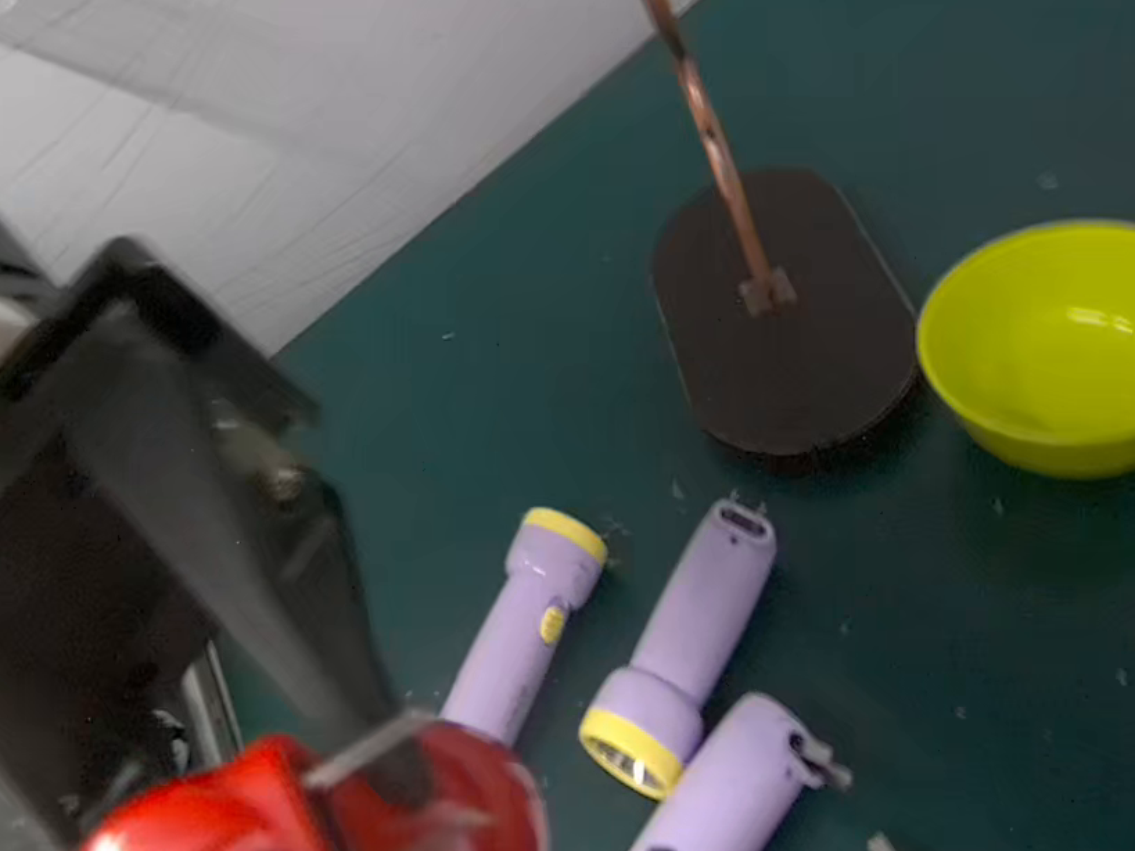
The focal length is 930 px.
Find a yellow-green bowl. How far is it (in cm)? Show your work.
Position in the image: (1081, 323)
Endpoints: (1080, 222), (1080, 477)
Apparent size = 477 - 222 = 255 px
Real size ≈ 11.6 cm
Depth = focal length × real size / apparent size = 930 × 11.6 / 255 = 42.3 cm
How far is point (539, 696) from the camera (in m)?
0.455
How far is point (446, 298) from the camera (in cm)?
70.3
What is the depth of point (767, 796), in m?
0.347
